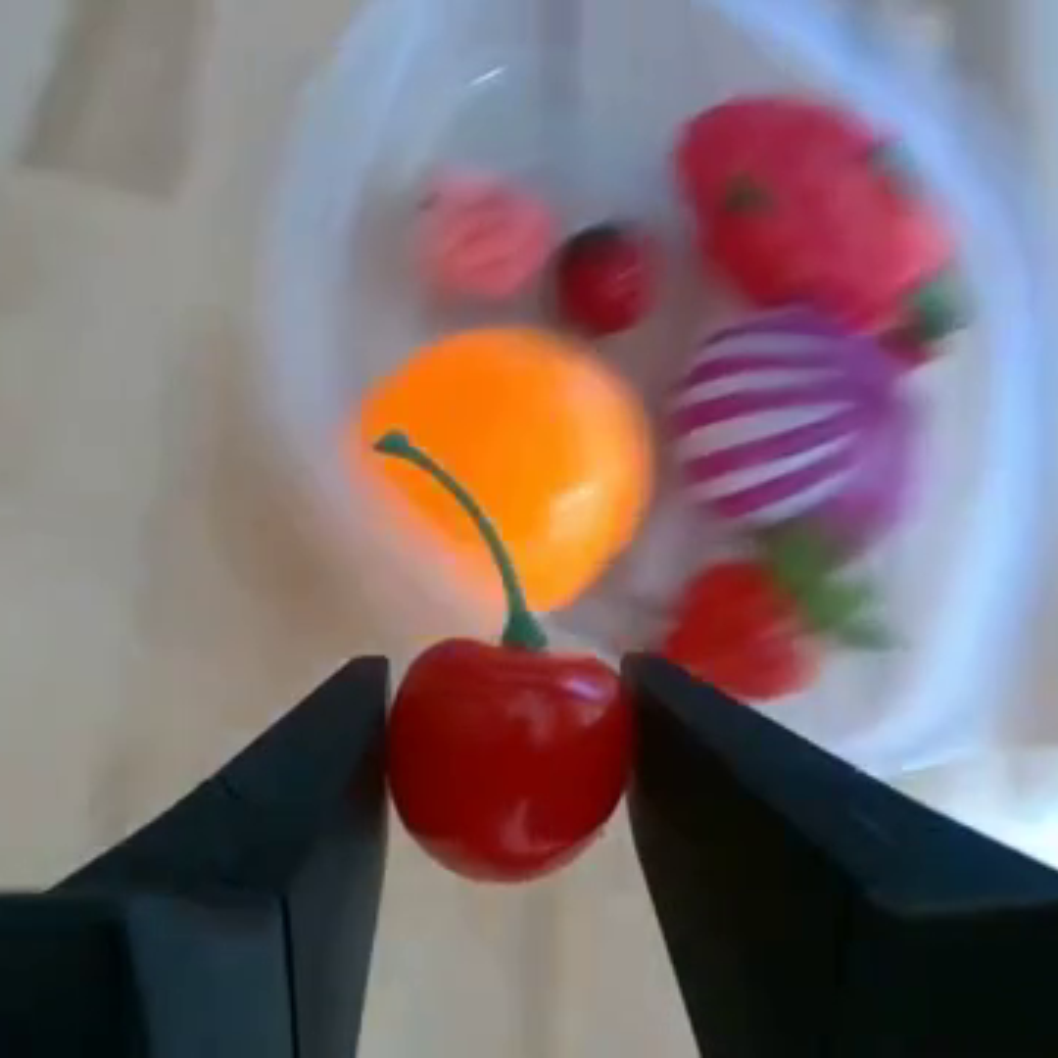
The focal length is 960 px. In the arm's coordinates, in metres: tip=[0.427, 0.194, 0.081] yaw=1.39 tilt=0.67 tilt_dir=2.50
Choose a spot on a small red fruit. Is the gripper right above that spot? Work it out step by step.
Small red fruit: pixel (606, 260)
Spot straight below the gripper: (520, 695)
Error right in the image ≈ 0.050 m
Error up in the image ≈ 0.097 m
Image right, in the arm's axes = (cos(yaw), sin(yaw)) = (cos(1.39), sin(1.39)) = (0.180, 0.984)
Image up, in the arm's axes = (-sin(yaw), cos(yaw)) = (-0.984, 0.180)
Move = error right × image right + error up × image up = 0.050 × (0.180, 0.984) + 0.097 × (-0.984, 0.180) = (-0.086, 0.067) m
Target = tip + move = (0.427, 0.194) + (-0.086, 0.067) = (0.341, 0.261) m
Length of the move = √((-0.086)² + 0.067²) = 0.109 m
Lined up (within 0.02 m)? 0.109 ≥ 0.02, so no
